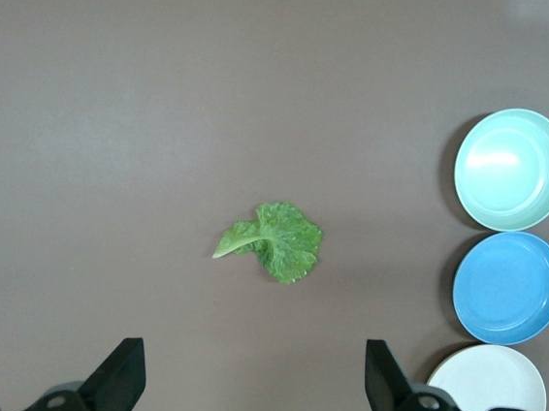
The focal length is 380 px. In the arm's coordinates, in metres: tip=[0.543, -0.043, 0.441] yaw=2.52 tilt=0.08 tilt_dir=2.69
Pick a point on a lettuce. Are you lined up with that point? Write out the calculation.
Lettuce: at (274, 240)
Spot straight below the gripper: (250, 239)
Error right in the picture ≈ 0.037 m
Error up in the picture ≈ -0.003 m
Picture right, in the arm's axes = (cos(yaw), sin(yaw)) = (cos(2.52), sin(2.52)) = (-0.813, 0.582)
Picture up, in the arm's axes = (-sin(yaw), cos(yaw)) = (-0.582, -0.813)
Move = error right × picture right + error up × picture up = 0.037 × (-0.813, 0.582) + (-0.003) × (-0.582, -0.813) = (-0.028, 0.024) m
Target = tip + move = (0.543, -0.043) + (-0.028, 0.024) = (0.515, -0.019) m
Distance to move = √((-0.028)² + 0.024²) = 0.037 m
Lined up (within 0.02 m)? 0.037 ≥ 0.02, so no
